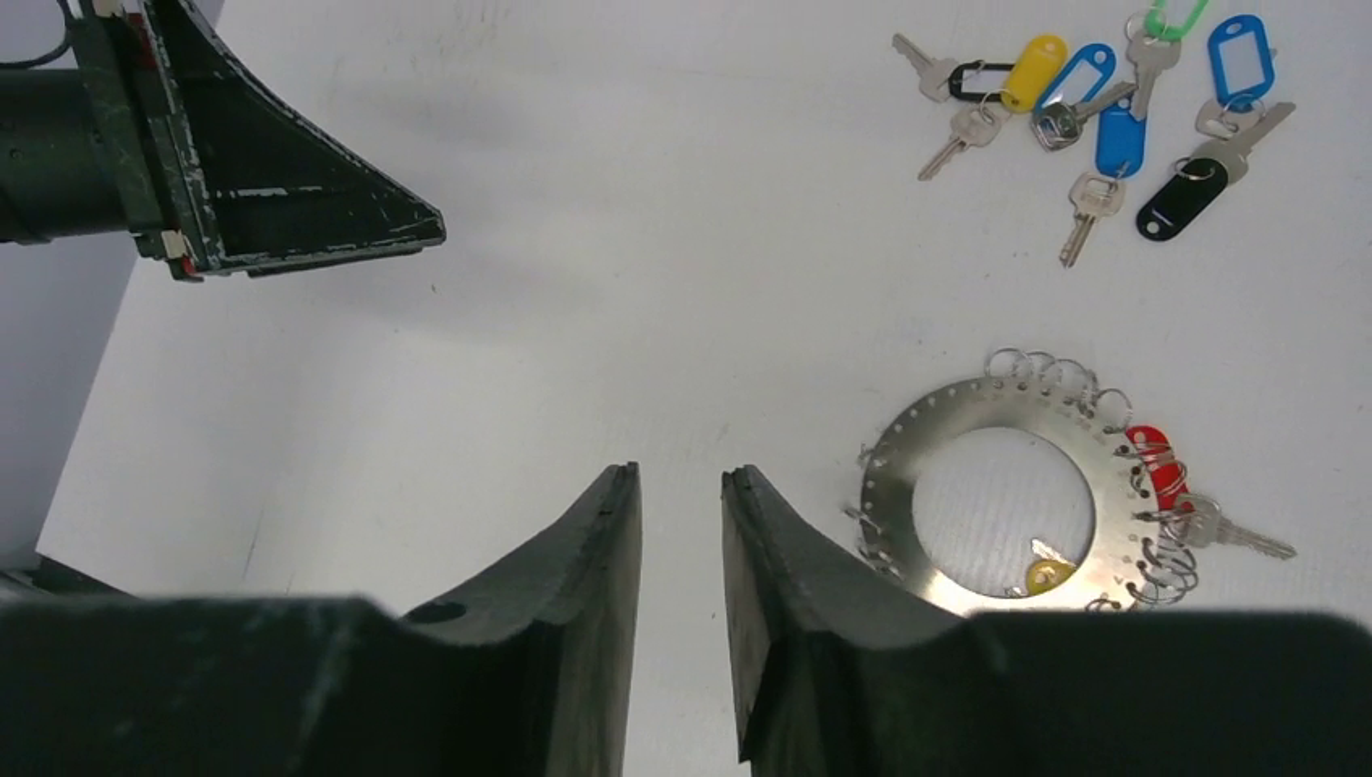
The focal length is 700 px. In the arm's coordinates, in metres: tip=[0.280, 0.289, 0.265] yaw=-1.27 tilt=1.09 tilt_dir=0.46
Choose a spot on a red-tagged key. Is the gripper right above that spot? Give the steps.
Red-tagged key: pixel (1157, 463)
Going straight down, the gripper lands at: (820, 507)
Error right in the picture ≈ 0.164 m
Error up in the picture ≈ 0.018 m
Picture right, in the arm's axes = (cos(yaw), sin(yaw)) = (cos(-1.27), sin(-1.27)) = (0.296, -0.955)
Picture up, in the arm's axes = (-sin(yaw), cos(yaw)) = (0.955, 0.296)
Move = error right × picture right + error up × picture up = 0.164 × (0.296, -0.955) + 0.018 × (0.955, 0.296) = (0.066, -0.151) m
Goal = tip + move = (0.280, 0.289) + (0.066, -0.151) = (0.346, 0.138) m
Distance to move = √(0.066² + (-0.151)²) = 0.165 m
Lined up (within 0.02 m)? 0.165 ≥ 0.02, so no
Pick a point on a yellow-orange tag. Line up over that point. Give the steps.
Yellow-orange tag: pixel (1047, 573)
Going straight down, the gripper lands at: (820, 507)
Error right in the picture ≈ 0.110 m
Error up in the picture ≈ -0.034 m
Picture right, in the arm's axes = (cos(yaw), sin(yaw)) = (cos(-1.27), sin(-1.27)) = (0.296, -0.955)
Picture up, in the arm's axes = (-sin(yaw), cos(yaw)) = (0.955, 0.296)
Move = error right × picture right + error up × picture up = 0.110 × (0.296, -0.955) + (-0.034) × (0.955, 0.296) = (0.000, -0.115) m
Goal = tip + move = (0.280, 0.289) + (0.000, -0.115) = (0.280, 0.174) m
Distance to move = √(0.000² + (-0.115)²) = 0.115 m
Lined up to begin with (within 0.02 m)? 0.115 ≥ 0.02, so no
